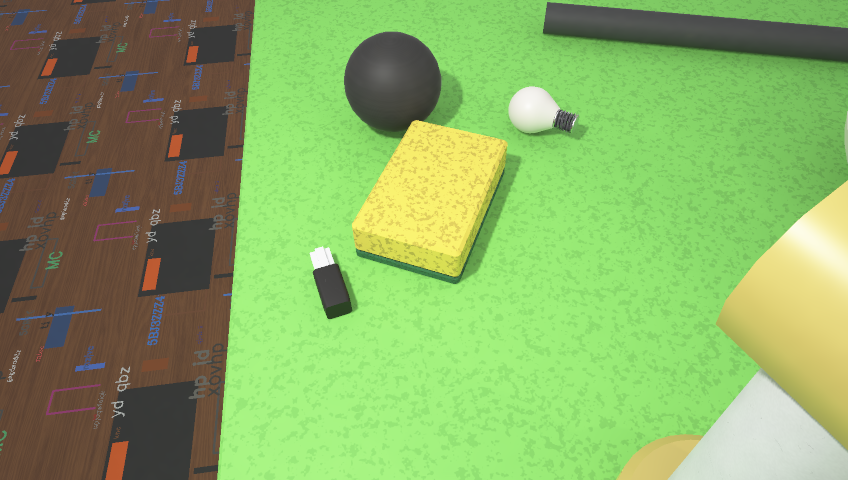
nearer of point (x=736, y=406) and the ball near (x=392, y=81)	Point (x=736, y=406)
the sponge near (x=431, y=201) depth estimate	14 inches
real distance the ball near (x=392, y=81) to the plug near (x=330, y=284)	5 inches
